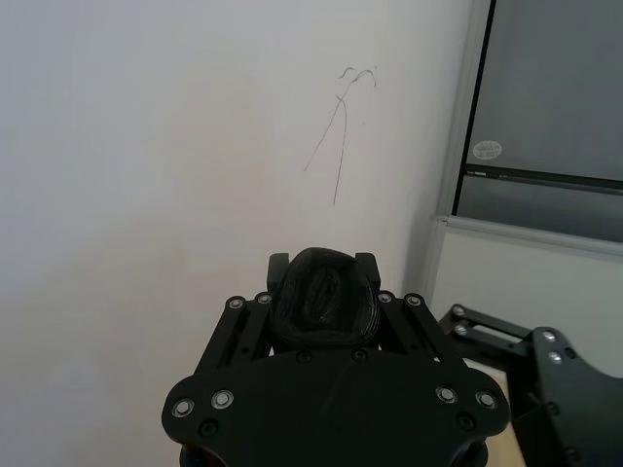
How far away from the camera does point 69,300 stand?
0.188 meters

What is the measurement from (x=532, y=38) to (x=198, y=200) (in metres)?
1.230

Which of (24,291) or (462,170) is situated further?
(462,170)

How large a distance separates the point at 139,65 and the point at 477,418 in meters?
0.213

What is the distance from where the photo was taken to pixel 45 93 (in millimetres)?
157

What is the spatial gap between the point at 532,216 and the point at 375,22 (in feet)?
3.178

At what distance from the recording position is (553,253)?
3.155ft

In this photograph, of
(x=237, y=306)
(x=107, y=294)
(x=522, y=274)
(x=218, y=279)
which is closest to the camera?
(x=237, y=306)

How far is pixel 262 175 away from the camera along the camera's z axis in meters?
0.325

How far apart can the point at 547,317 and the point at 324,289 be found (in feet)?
3.448

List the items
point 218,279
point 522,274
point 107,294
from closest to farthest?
point 107,294, point 218,279, point 522,274

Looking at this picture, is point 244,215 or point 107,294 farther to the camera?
point 244,215

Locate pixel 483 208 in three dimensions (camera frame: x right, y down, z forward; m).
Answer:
(0.570, -0.086, 1.259)

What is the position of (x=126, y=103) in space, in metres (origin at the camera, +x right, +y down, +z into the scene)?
(-0.094, -0.067, 0.193)

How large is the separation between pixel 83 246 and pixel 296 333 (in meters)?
0.119

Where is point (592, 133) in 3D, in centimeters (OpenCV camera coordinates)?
(79.5, -28.5, 107.0)

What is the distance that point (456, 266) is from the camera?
107.6 cm

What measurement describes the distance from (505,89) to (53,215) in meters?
1.288

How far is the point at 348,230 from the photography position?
0.540 metres

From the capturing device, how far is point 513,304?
1021 millimetres

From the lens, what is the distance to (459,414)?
0.334 feet

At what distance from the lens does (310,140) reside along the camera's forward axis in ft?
1.266

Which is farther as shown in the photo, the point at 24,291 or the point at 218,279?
the point at 218,279
